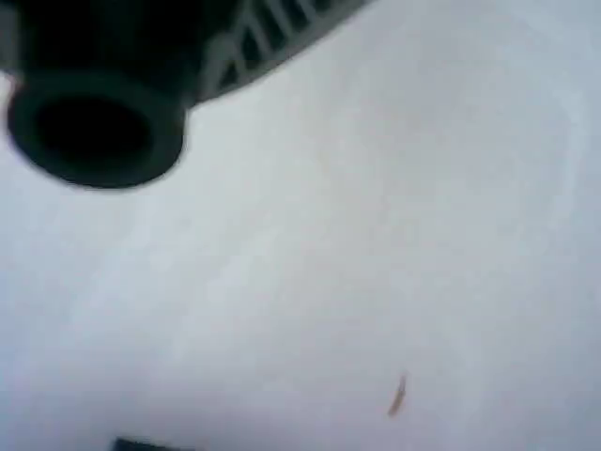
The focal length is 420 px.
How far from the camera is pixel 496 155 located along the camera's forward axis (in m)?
0.180

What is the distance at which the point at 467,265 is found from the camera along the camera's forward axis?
201 mm

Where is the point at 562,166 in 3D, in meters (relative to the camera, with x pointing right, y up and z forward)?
(0.107, 0.025, 0.181)

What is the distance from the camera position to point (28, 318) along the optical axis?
0.722 feet

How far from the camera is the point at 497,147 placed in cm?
17.8

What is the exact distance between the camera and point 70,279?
0.688ft

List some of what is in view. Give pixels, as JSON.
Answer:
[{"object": "black tubular sleeve", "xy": [95, 132]}]

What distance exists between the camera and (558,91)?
0.169 m

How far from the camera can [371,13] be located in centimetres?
15.9

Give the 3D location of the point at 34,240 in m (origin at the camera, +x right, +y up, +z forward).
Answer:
(-0.131, -0.007, 0.201)

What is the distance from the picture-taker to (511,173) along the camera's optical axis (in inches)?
7.19
